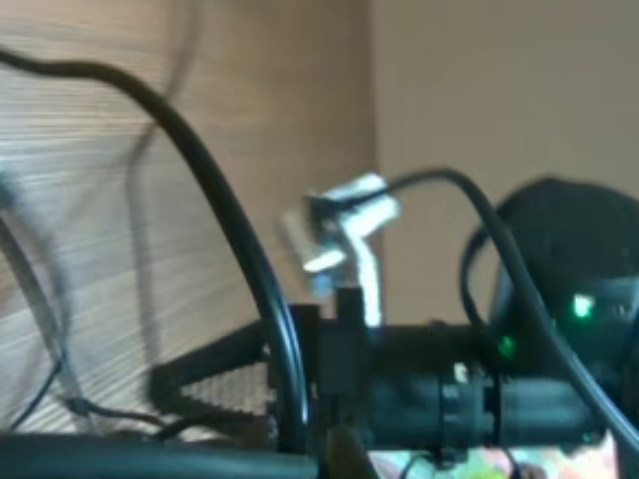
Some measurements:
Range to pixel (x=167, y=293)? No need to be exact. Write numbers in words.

forty-seven centimetres

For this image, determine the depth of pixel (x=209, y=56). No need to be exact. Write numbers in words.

fifty-three centimetres

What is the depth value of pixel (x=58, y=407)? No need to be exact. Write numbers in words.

thirty-seven centimetres

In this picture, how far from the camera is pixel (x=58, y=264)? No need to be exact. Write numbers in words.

thirty-seven centimetres

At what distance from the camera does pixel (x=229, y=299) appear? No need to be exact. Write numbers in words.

fifty-six centimetres

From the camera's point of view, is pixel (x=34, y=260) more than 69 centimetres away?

no

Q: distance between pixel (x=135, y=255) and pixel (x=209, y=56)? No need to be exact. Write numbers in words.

eighteen centimetres

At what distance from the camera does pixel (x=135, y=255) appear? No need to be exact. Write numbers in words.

forty-four centimetres

